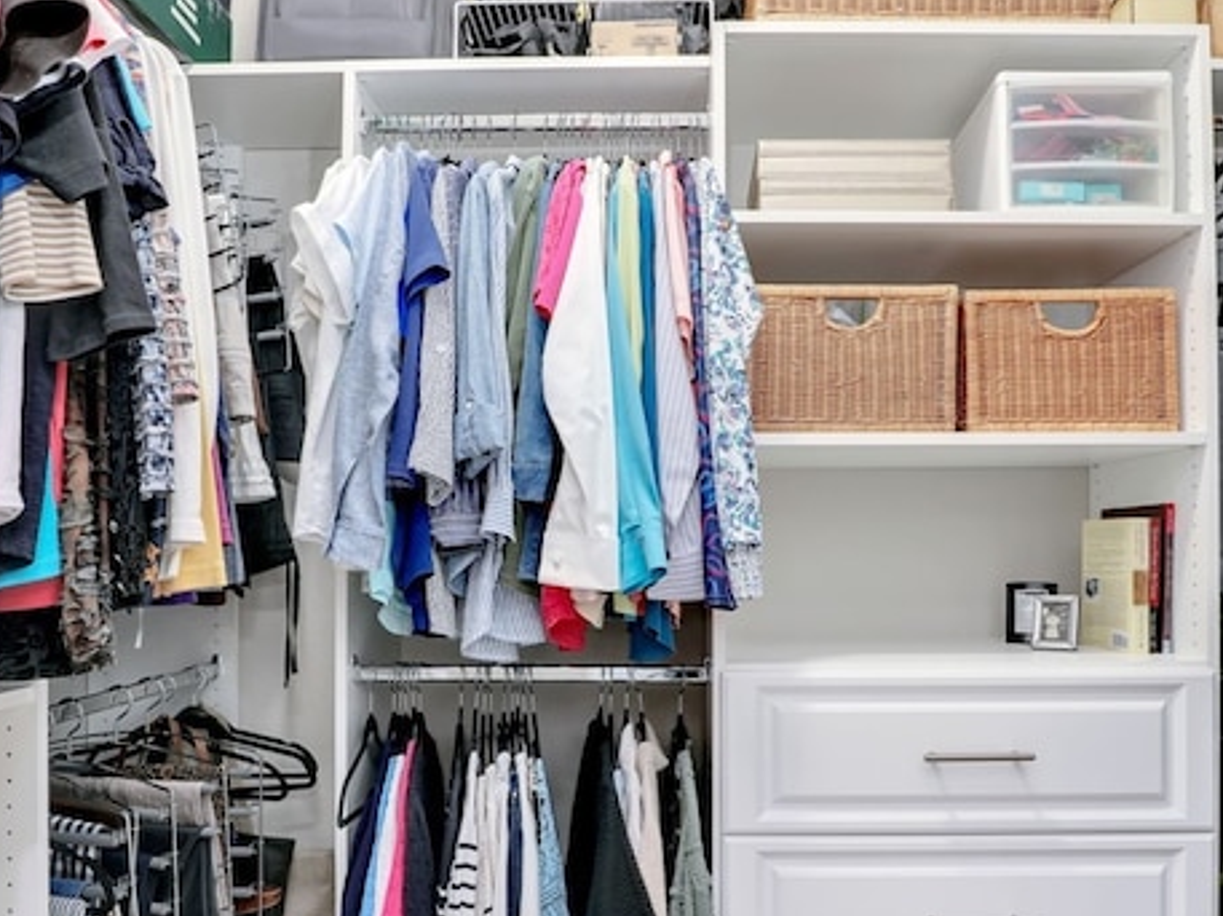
1. I want to know how far the hanging clothes rod at <533, 121> is from the camera. (Unit: metres) Round it.
2.0
2. Report the depth value at the storage box on top shelf at <1069, 143>. (Unit: metres) Round it.
2.0
3. i need the depth for the white drawer at <964, 756>
(Unit: metres) Round it.
1.9
4. Quick one: depth of the wicker storage basket at <1071, 360>, in metres? Round it.
1.9
5. From where this photo was taken, how far away is the book with red cover at <1157, 566>, in metres? Round it.
2.0
6. How far is the wicker storage basket at <1071, 360> away from the storage box on top shelf at <1069, 143>, in metres? Round it.
0.3
